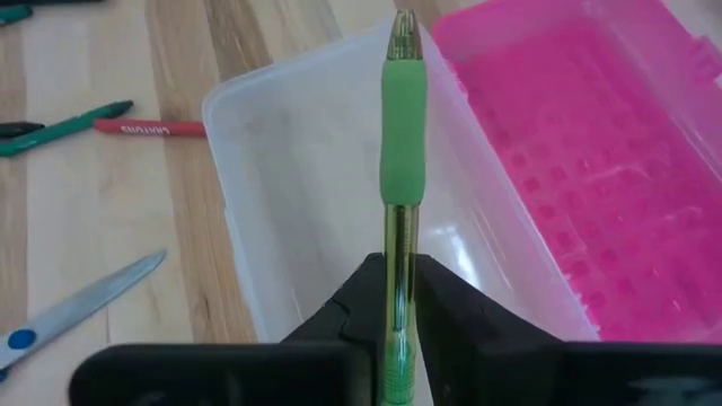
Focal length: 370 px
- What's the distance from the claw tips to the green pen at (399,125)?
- Roughly 1.7 in.
